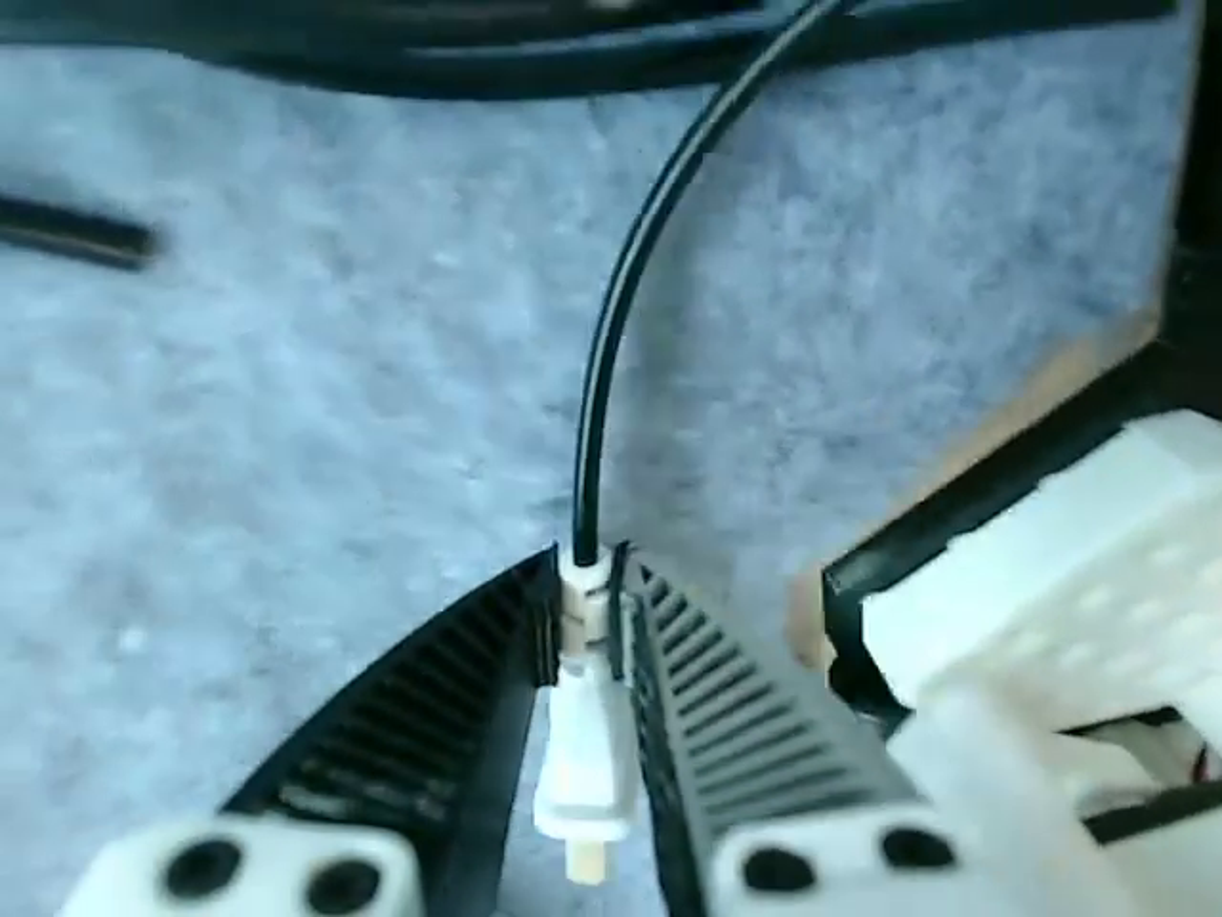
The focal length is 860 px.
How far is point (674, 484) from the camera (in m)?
0.120
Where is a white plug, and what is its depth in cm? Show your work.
Pixel: (587, 791)
Endpoints: (577, 881), (608, 592)
Span in pixels = √((608 - 577)² + (881 - 592)²) = 291 px
Physical span ≈ 4.5 cm
Depth = focal length · physical span / span in pixels = 860 · 4.5 / 291 = 13.3 cm
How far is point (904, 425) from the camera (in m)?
0.120
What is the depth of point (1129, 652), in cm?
12.5
